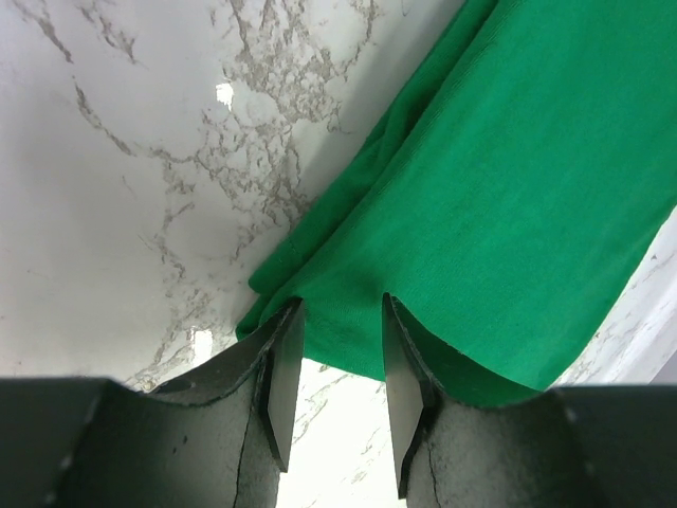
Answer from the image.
The point at (107, 17) and the point at (114, 213) differ in depth, and the closer of them is the point at (107, 17).
The point at (611, 148) and the point at (215, 316) differ in depth, and the closer of them is the point at (215, 316).
The point at (530, 295) and the point at (508, 55) differ in depth, and the closer of them is the point at (508, 55).
